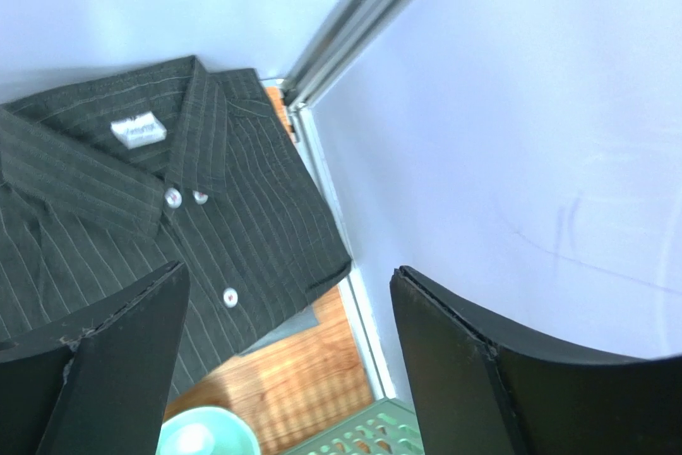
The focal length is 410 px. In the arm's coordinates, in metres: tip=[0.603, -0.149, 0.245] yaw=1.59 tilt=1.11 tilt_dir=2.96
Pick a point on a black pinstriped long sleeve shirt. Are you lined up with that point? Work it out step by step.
Black pinstriped long sleeve shirt: pixel (81, 208)
Spot straight below the gripper: (208, 290)
Error right in the picture ≈ -0.092 m
Error up in the picture ≈ 0.057 m
Picture right, in the arm's axes = (cos(yaw), sin(yaw)) = (cos(1.59), sin(1.59)) = (-0.019, 1.000)
Picture up, in the arm's axes = (-sin(yaw), cos(yaw)) = (-1.000, -0.019)
Move = error right × picture right + error up × picture up = -0.092 × (-0.019, 1.000) + 0.057 × (-1.000, -0.019) = (-0.055, -0.093) m
Target = tip + move = (0.603, -0.149) + (-0.055, -0.093) = (0.548, -0.242) m
Distance to move = √((-0.055)² + (-0.093)²) = 0.108 m
Lined up (within 0.02 m)? 0.108 ≥ 0.02, so no
